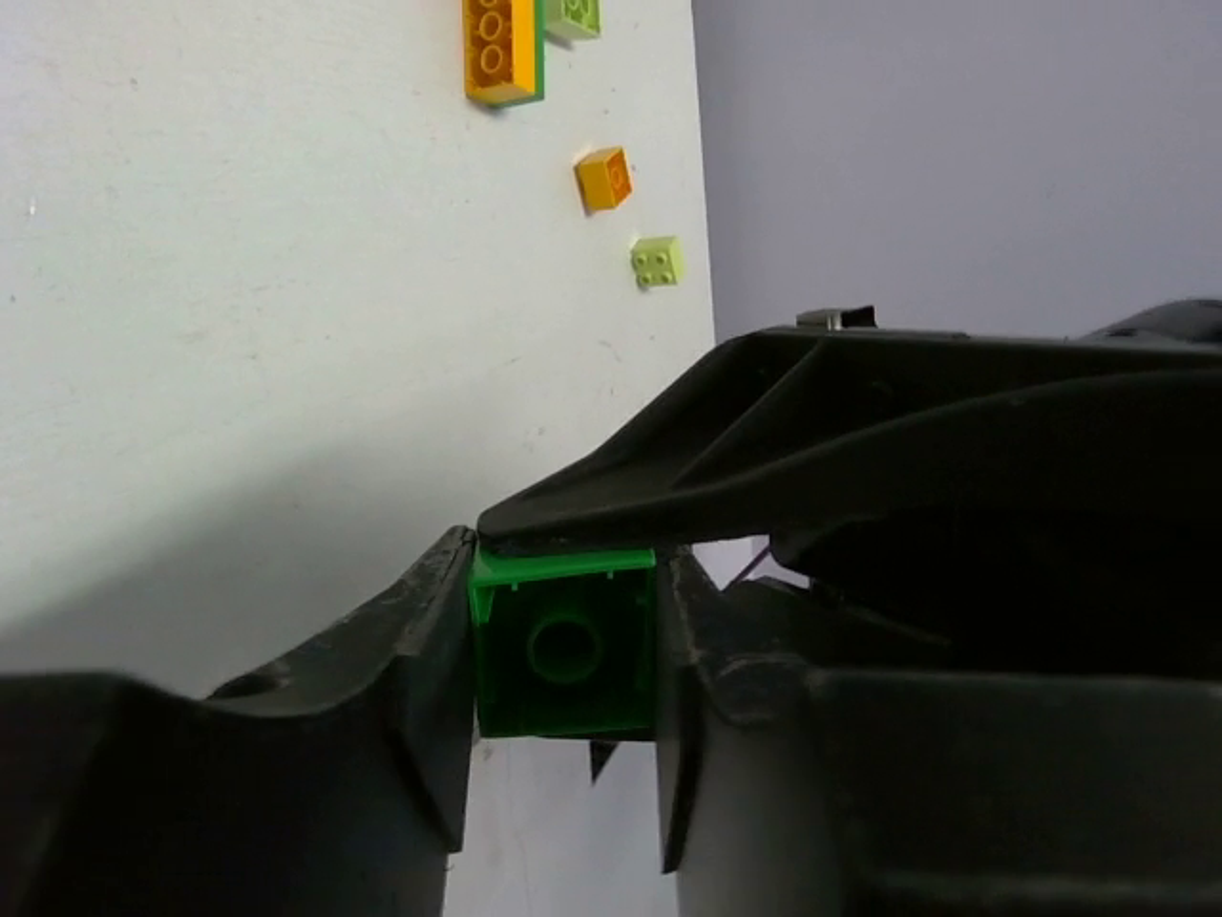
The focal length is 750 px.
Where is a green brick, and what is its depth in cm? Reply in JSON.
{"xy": [562, 621], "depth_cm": 12.7}
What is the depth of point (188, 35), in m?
0.257
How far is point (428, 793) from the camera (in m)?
0.094
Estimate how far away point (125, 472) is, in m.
0.247
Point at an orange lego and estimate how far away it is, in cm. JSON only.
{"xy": [604, 180], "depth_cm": 49.0}
